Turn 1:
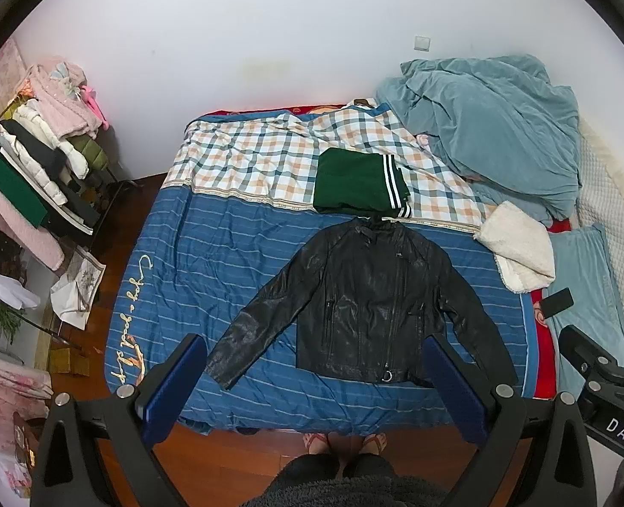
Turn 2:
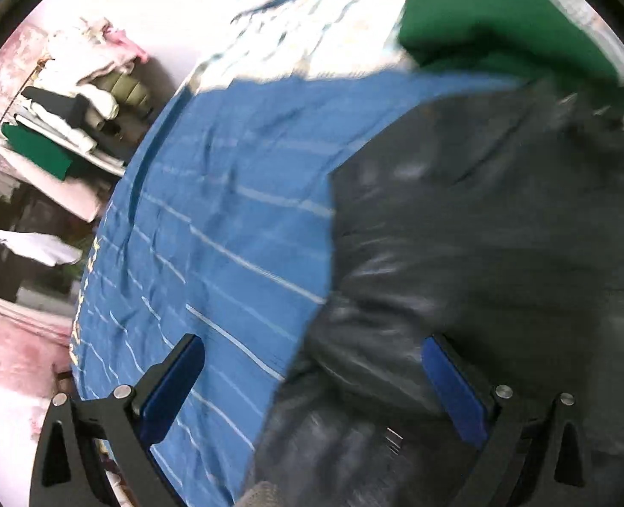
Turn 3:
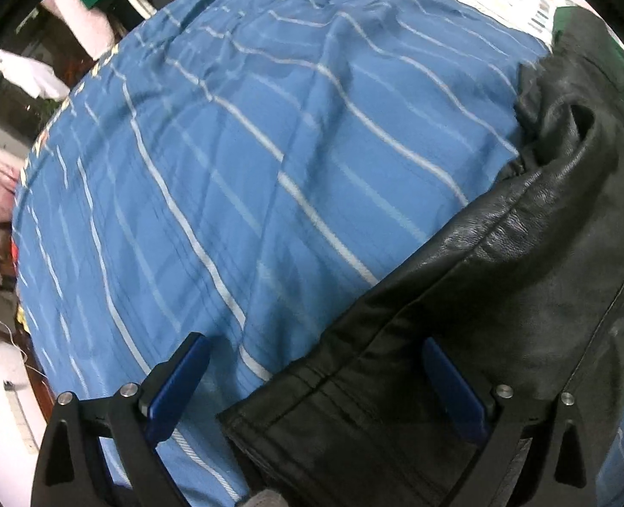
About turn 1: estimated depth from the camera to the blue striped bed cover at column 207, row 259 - 790 millimeters.
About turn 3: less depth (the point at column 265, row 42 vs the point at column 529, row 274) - The point at column 529, row 274.
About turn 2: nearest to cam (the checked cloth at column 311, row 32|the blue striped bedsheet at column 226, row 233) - The blue striped bedsheet.
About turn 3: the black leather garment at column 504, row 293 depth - 94 millimeters.
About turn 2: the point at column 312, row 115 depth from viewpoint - 266 millimeters.
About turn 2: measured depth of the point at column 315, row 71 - 311 millimeters.
